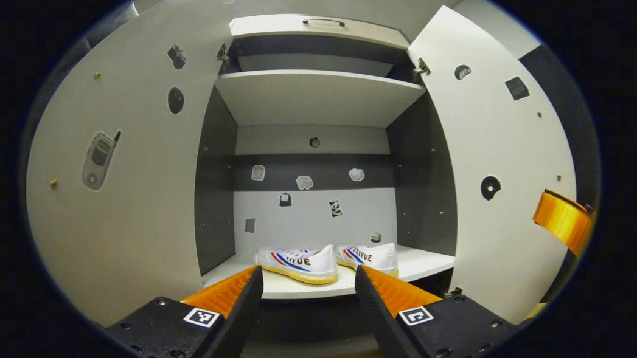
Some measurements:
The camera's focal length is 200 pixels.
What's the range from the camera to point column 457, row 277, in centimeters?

23.8

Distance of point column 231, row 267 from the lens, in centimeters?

35.1

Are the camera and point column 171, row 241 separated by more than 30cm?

no

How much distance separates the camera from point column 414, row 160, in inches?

17.8

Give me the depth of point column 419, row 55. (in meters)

0.335

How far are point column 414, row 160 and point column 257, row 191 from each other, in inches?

17.1

